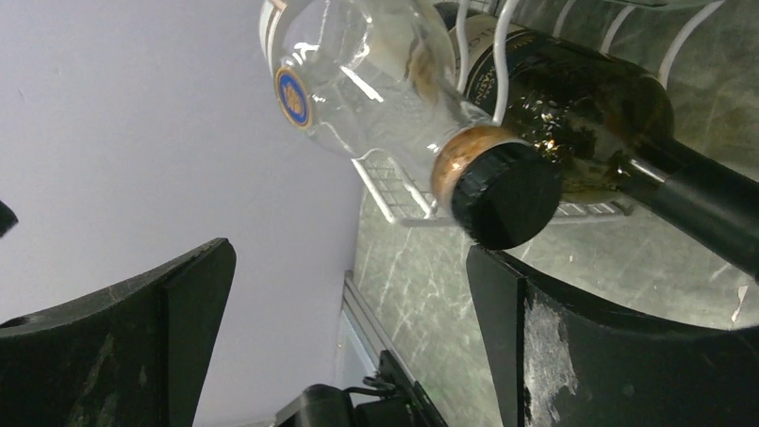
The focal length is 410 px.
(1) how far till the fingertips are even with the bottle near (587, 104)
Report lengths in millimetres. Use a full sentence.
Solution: The forward distance from the fingertips along the gripper's axis to the bottle near (587, 104) is 74 millimetres.
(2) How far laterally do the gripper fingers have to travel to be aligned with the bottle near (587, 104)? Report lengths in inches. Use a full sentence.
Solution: Taken left-right from the claw, the bottle near (587, 104) is located 4.3 inches right.
